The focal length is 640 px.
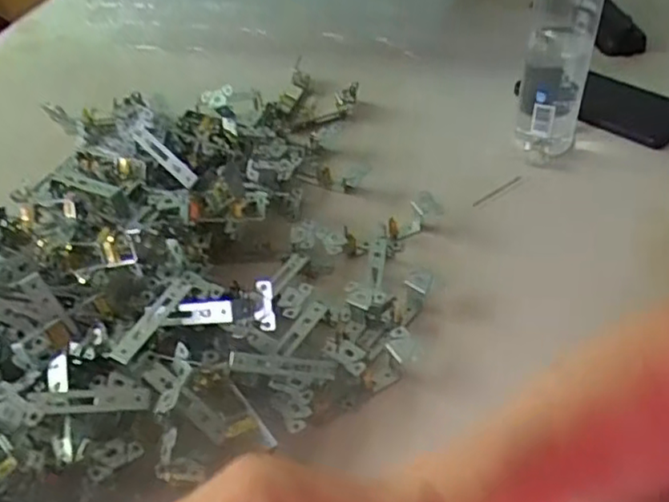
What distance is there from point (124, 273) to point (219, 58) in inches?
15.73

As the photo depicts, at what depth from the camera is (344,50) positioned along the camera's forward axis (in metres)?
0.743

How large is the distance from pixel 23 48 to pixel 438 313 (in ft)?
2.084

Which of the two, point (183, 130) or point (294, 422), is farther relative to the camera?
point (183, 130)

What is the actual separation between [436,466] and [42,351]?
284 mm

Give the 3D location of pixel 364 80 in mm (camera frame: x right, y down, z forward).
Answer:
(37, -214, 805)

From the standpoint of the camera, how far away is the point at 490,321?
1.573 feet

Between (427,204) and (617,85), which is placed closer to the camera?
(427,204)

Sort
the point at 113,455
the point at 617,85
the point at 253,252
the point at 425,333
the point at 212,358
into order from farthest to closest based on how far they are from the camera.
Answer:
the point at 617,85
the point at 253,252
the point at 425,333
the point at 212,358
the point at 113,455

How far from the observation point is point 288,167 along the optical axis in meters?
0.592

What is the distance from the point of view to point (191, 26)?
776mm

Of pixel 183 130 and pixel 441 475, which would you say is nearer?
pixel 441 475

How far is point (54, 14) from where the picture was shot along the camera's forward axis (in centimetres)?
84.3

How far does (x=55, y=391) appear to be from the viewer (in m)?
0.394

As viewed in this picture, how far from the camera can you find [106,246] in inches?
18.36

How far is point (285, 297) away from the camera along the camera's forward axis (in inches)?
18.90

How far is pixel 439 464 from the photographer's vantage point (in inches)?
10.73

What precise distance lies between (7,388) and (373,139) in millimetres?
454

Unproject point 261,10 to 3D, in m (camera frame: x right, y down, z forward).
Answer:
(-0.086, -0.285, 0.763)

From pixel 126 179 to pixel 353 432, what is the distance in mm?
299

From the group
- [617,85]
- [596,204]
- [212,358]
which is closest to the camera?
[212,358]

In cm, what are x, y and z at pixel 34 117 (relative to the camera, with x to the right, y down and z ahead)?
(-36.7, -16.4, 79.8)

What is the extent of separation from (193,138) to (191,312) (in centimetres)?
24.3
